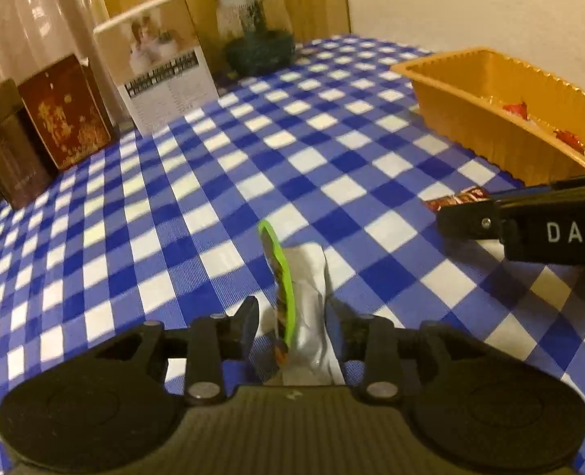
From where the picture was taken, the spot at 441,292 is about 6.5 inches away.
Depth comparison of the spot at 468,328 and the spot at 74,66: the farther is the spot at 74,66.
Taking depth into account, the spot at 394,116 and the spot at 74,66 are 17.0 inches apart.
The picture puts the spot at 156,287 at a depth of 8.1 inches.
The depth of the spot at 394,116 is 12.1 inches.
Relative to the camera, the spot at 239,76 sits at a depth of 18.8 inches.
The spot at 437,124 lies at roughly 10.3 inches from the camera.
